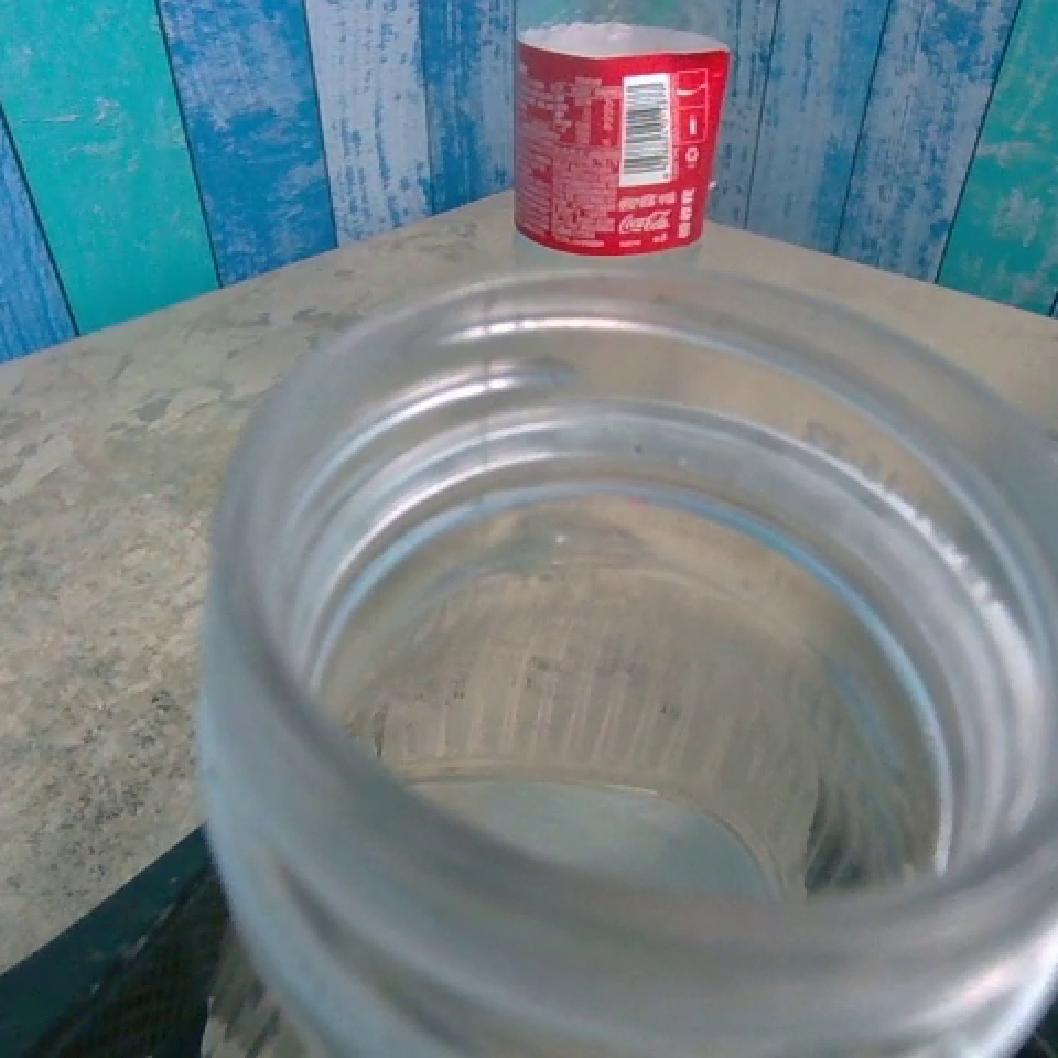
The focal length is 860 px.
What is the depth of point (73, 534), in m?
0.34
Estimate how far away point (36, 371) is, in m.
0.44
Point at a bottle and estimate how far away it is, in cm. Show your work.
Position in the image: (622, 78)
Opposite edges: (516, 132), (717, 132)
Span in pixels = 717 - 516 = 201 px
Real span ≈ 7.0 cm
Distance from the camera = focal length × real span / span in pixels = 860 × 7.0 / 201 = 30.0 cm
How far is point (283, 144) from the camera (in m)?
0.55
